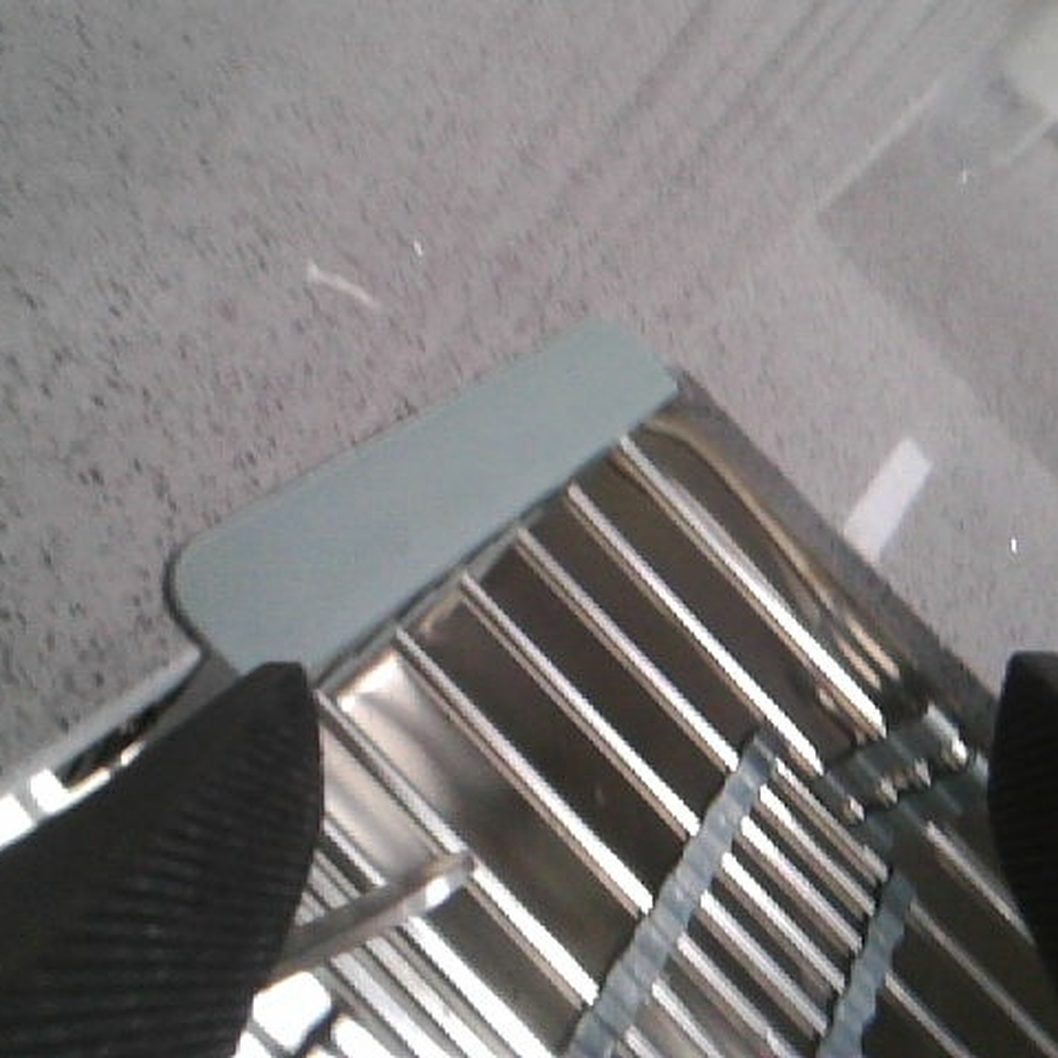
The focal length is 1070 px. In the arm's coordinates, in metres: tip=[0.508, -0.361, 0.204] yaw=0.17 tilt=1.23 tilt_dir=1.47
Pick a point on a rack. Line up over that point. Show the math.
Rack: pixel (646, 662)
Going straight down, the gripper lands at: (242, 1035)
Offset right in the picture ≈ 0.124 m
Offset up in the picture ≈ 0.154 m
Picture right, in the arm's axes = (cos(yaw), sin(yaw)) = (cos(0.17), sin(0.17)) = (0.986, 0.169)
Picture up, in the arm's axes = (-sin(yaw), cos(yaw)) = (-0.169, 0.986)
Move = offset right * picture right + offset up * picture up = 0.124 * (0.986, 0.169) + 0.154 * (-0.169, 0.986) = (0.096, 0.173) m
Target = tip + move = (0.508, -0.361) + (0.096, 0.173) = (0.604, -0.188) m
Distance to move = sqrt(0.096^2 + 0.173^2) = 0.198 m
Lined up to begin with (within 0.02 m)? 0.198 >= 0.02, so no
